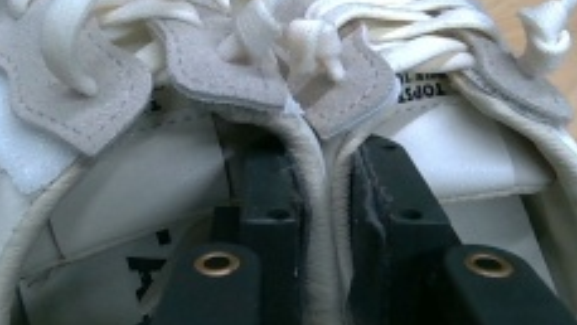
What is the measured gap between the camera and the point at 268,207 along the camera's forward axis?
8.0cm

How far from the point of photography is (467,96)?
118 mm

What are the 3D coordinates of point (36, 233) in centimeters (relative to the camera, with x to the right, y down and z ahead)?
(-4.0, 1.1, 8.5)

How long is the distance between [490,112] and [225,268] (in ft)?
0.227

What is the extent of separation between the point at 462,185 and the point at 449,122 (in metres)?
0.015

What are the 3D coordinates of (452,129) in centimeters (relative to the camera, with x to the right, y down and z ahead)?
(3.4, -0.7, 11.6)

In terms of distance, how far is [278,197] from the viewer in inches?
3.26

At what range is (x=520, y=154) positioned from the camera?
0.117 meters

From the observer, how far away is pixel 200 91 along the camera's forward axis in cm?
8.9

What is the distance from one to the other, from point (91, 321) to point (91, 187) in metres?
0.025

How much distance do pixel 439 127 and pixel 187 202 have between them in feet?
0.180

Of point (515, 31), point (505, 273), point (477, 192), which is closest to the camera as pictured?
point (505, 273)

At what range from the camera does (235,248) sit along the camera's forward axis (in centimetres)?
7.5

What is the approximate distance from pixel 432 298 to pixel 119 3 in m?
0.073

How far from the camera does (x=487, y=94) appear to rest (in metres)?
0.113

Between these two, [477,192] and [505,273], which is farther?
[477,192]

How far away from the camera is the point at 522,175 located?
0.115m

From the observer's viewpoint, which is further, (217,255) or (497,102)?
(497,102)

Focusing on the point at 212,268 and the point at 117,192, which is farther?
the point at 117,192

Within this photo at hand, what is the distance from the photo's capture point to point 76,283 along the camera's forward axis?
3.85 inches

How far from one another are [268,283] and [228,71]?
37 millimetres

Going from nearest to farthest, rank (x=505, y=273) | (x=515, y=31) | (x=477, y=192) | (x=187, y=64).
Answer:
(x=505, y=273), (x=187, y=64), (x=477, y=192), (x=515, y=31)

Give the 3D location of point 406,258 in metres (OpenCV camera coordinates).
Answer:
(0.017, 0.013, 0.078)
